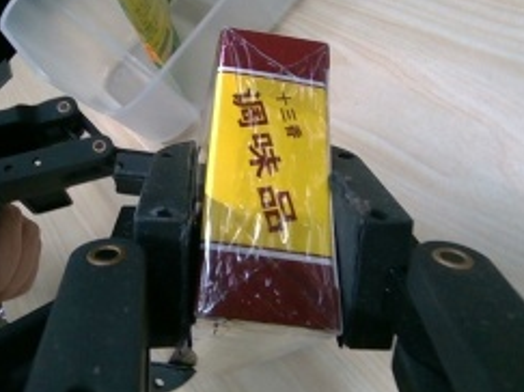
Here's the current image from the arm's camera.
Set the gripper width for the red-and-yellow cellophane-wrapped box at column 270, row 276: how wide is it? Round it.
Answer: 2 cm
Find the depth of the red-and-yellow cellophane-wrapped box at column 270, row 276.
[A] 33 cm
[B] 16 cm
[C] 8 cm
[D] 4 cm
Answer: [C] 8 cm
